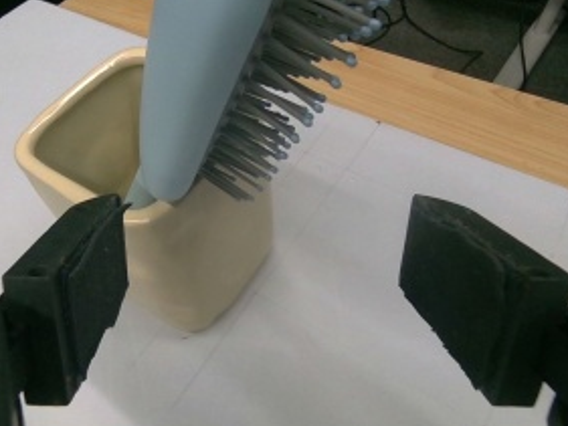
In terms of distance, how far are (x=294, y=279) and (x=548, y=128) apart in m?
0.222

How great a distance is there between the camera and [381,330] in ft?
0.746

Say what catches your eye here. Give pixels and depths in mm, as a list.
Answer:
- cream square cup (201,259): 173 mm
- light blue hairbrush (227,71): 105 mm

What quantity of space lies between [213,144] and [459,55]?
1489 mm

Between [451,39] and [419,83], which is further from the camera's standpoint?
[451,39]

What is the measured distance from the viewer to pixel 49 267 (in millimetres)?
66

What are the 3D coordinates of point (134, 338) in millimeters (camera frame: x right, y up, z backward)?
(-80, -67, -225)

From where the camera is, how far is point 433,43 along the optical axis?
1.471m

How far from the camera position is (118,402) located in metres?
0.207

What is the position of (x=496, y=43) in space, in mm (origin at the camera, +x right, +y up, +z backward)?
(651, 527, -1446)

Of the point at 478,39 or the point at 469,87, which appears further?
the point at 478,39

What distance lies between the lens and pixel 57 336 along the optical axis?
0.216 feet

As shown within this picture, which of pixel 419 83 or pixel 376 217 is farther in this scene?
pixel 419 83

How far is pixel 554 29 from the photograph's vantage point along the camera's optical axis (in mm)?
1440

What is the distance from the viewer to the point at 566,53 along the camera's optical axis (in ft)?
4.591

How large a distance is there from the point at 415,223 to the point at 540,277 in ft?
0.099

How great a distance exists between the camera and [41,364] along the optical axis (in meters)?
0.067

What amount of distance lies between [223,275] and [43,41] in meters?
0.336
